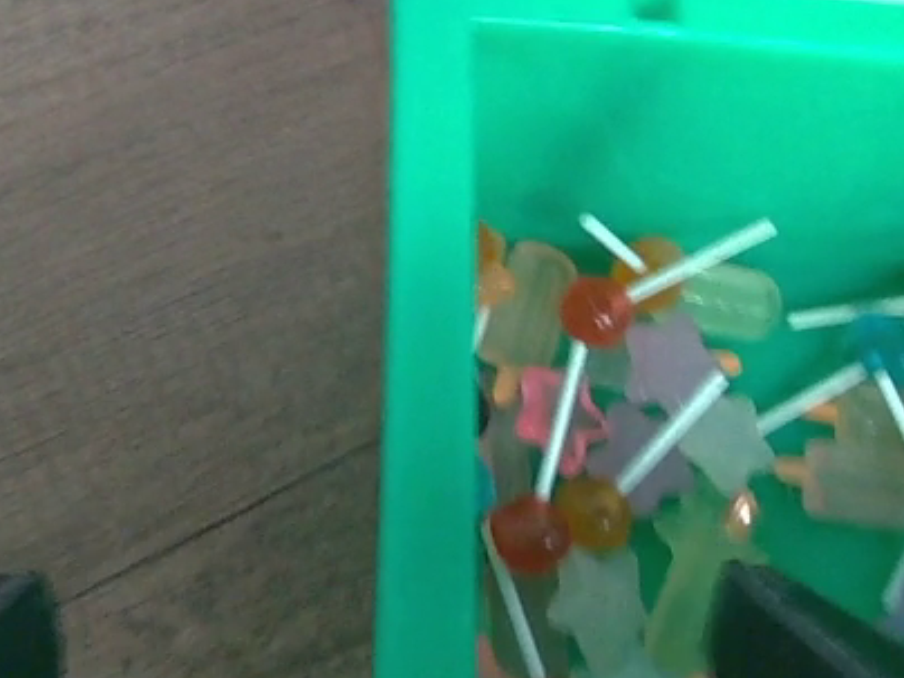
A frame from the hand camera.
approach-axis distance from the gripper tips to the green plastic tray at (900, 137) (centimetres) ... 7
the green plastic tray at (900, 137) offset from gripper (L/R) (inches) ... 3 right
